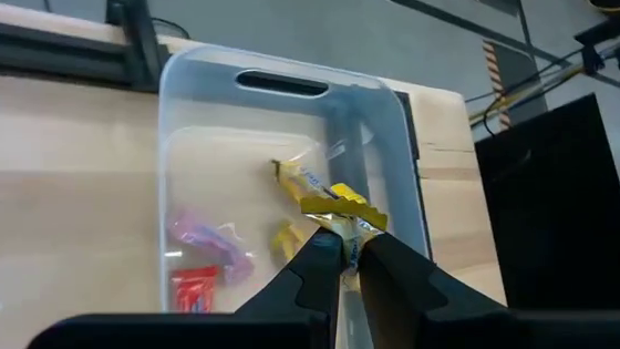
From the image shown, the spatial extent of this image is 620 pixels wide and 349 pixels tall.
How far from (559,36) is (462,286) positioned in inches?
128.92

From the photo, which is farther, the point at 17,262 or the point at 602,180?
the point at 602,180

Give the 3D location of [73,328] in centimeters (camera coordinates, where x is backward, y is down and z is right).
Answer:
(-3.4, 1.4, -2.2)

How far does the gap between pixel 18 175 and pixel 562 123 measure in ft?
3.709

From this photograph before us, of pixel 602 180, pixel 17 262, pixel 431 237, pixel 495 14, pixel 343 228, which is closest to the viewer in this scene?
pixel 343 228

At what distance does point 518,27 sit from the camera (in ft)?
7.621

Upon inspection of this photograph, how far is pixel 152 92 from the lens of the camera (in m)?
0.232

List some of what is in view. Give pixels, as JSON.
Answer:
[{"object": "tiny yellow-gold candy", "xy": [345, 213]}, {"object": "clear tub", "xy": [290, 172]}]

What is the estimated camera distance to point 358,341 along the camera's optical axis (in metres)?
0.249

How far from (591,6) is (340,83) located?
391.9cm

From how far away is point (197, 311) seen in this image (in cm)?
20.7

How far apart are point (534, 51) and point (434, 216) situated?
8.494ft

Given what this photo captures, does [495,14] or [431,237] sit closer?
[431,237]

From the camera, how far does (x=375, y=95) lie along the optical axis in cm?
26.0

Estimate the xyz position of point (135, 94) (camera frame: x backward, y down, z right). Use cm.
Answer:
(-22.8, -5.0, -10.8)

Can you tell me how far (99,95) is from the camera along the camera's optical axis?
21.8 cm

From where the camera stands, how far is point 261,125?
0.264m

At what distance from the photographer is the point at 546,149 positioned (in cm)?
95.0
